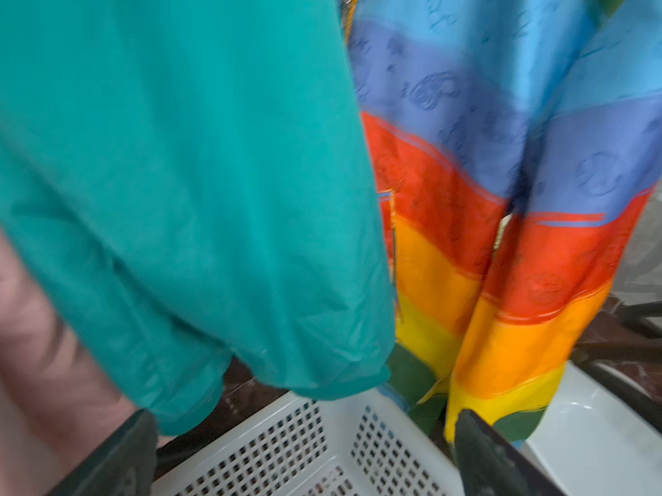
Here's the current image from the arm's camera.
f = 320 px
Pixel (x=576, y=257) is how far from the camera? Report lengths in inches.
7.2 inches.
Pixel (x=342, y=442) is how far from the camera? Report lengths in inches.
14.7 inches.
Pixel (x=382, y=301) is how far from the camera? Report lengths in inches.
7.8 inches.
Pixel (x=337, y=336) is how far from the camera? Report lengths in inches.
7.2 inches.
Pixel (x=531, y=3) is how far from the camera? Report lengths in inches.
6.6 inches.
